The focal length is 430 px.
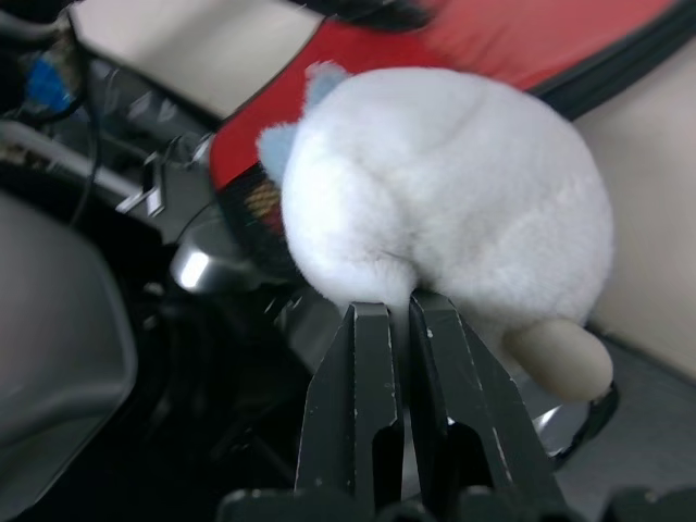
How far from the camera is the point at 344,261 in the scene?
0.090 meters

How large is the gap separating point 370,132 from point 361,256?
2.6cm

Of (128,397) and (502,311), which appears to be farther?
(128,397)

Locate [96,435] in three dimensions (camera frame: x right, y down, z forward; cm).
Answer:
(-12.7, 9.1, 22.0)

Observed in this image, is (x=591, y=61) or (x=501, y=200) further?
(x=591, y=61)

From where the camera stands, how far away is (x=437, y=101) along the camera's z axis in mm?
92

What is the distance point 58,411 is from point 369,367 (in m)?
0.182

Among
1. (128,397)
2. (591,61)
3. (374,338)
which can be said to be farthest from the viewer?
(128,397)

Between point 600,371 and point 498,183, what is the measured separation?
1.72 inches

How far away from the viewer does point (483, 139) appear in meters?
0.090

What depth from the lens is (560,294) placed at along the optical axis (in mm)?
91

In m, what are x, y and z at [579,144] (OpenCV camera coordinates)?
(0.054, -0.027, 0.097)

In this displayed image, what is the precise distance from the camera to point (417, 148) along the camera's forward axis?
88 millimetres

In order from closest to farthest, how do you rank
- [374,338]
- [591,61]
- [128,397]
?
[374,338] < [591,61] < [128,397]

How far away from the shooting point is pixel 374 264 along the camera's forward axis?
8.8 centimetres

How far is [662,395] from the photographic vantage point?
0.530 feet

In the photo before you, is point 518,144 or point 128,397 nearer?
point 518,144

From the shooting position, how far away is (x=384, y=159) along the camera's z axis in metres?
0.088

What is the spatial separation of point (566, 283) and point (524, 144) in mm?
31

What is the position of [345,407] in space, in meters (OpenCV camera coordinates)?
(0.000, 0.021, 0.063)

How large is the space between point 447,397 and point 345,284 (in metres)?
0.035

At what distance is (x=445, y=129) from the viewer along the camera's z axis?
89 mm
